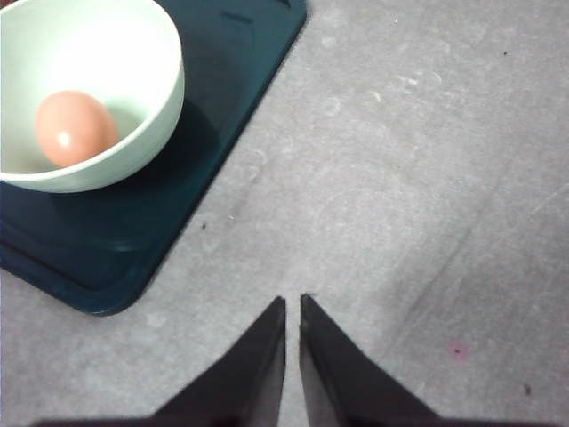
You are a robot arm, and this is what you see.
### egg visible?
yes

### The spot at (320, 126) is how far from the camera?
~267 mm

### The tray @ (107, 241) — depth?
~241 mm

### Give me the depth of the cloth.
no cloth in this image

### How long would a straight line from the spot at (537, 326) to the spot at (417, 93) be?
~159 mm

